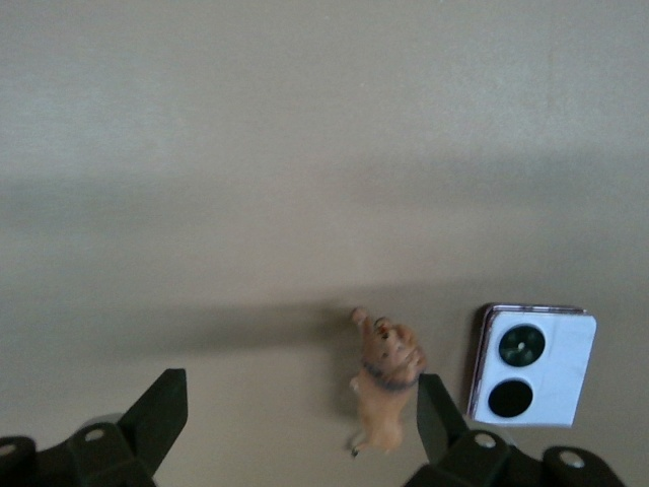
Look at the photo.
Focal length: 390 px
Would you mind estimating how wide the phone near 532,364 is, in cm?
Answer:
Looks like 7.5 cm.
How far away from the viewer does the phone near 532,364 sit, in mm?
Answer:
That's 257 mm.
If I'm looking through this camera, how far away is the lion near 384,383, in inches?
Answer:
Approximately 8.2 in.
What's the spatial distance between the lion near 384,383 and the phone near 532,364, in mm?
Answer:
Approximately 115 mm.
